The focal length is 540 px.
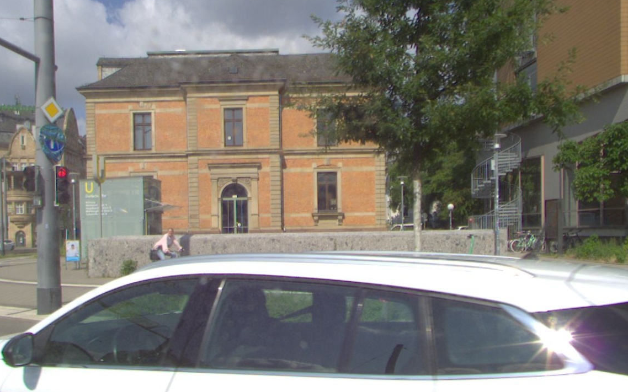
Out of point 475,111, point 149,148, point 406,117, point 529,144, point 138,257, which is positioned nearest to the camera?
point 475,111

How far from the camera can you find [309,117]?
792 cm

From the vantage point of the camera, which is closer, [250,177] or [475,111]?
[475,111]

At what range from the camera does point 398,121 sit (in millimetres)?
7619

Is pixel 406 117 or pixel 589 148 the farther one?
pixel 589 148

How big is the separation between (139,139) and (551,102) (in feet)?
124

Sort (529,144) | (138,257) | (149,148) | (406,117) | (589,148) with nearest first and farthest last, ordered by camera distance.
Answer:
(406,117) < (138,257) < (589,148) < (529,144) < (149,148)

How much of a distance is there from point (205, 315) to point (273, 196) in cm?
3170

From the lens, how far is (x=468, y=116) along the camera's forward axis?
719 centimetres

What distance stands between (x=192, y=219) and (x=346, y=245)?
19003mm

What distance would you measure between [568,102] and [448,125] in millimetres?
1397

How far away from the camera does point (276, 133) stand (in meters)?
35.8

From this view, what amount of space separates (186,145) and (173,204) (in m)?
3.91

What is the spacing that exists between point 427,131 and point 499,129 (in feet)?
5.19

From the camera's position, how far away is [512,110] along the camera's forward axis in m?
7.09

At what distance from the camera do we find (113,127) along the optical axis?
117 ft

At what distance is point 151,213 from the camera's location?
27.6 m

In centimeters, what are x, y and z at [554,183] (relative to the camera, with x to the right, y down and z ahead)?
(1334, -60, 3201)

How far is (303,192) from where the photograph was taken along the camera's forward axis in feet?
120

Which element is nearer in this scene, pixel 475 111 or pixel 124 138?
pixel 475 111

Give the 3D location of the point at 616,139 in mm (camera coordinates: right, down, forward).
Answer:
(12372, -2171, 24024)

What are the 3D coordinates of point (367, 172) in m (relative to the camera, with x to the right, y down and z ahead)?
(3.49, -1.49, 36.90)

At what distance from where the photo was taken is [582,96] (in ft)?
22.7
